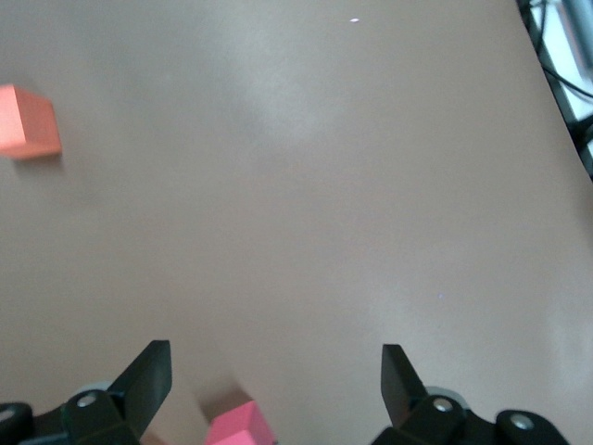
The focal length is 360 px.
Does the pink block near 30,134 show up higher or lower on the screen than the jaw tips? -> higher
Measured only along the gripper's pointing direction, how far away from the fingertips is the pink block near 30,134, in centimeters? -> 25.4 cm
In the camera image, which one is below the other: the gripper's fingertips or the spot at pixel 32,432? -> the spot at pixel 32,432
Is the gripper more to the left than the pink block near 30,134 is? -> no
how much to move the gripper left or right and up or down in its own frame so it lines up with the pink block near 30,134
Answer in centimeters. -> left: 29.7 cm; up: 14.5 cm
